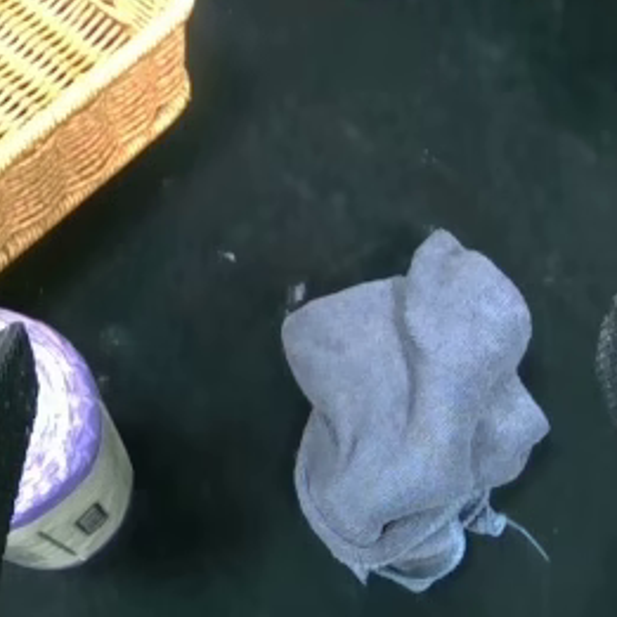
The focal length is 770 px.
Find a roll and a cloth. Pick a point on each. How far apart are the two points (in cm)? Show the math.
Roll: pixel (76, 426), depth ≈ 20.2 cm
Cloth: pixel (424, 412), depth ≈ 26.5 cm
Difference in the image plane ≈ 10.6 cm
Depth difference = 26.5 − 20.2 = 6.3 cm
Distance = √(difference in the image plane² + depth difference²) = √(10.6² + 6.3²) = 12.3 cm
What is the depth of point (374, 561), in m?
0.28
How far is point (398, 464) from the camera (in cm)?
26.1
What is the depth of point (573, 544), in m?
0.31
